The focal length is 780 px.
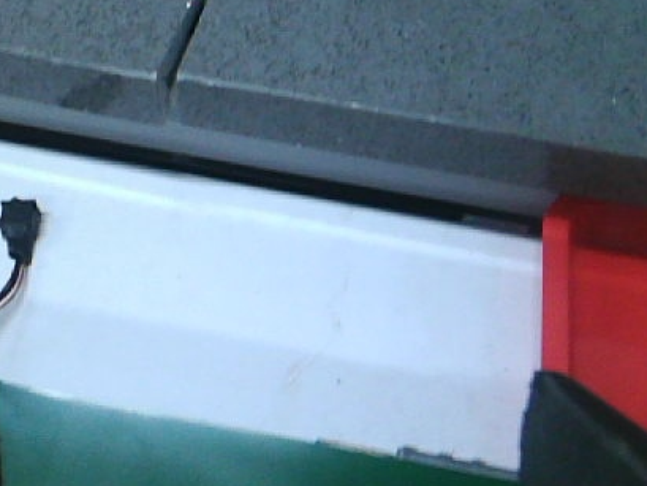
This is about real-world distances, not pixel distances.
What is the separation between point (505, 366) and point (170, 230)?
203 millimetres

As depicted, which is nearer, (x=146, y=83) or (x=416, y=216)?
(x=146, y=83)

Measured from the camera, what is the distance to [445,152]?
1.373 ft

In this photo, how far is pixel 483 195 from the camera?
467mm

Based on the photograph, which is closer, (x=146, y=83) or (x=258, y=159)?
(x=146, y=83)

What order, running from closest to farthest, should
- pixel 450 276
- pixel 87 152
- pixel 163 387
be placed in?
1. pixel 163 387
2. pixel 450 276
3. pixel 87 152

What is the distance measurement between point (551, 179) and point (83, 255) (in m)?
0.262

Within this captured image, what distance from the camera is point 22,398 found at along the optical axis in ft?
1.057

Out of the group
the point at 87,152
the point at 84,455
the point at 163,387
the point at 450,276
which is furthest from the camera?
the point at 87,152

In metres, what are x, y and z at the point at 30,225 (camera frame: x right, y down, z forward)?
(-0.168, -0.010, 0.436)

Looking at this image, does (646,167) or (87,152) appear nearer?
(646,167)

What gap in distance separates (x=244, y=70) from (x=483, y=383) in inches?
8.15

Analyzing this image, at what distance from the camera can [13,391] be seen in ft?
1.061

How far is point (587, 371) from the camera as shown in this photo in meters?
0.429

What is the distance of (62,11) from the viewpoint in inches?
16.66

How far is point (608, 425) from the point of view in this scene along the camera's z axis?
0.100 m

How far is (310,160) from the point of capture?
459 millimetres

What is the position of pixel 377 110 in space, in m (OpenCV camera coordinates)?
(0.027, -0.068, 0.401)

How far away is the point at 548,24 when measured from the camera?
1.460 ft

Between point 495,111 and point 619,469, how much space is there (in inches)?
13.04

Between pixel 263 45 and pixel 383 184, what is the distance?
0.371 ft

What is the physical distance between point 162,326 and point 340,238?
0.118 m

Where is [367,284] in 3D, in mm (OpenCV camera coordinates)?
(25, 23, 449)
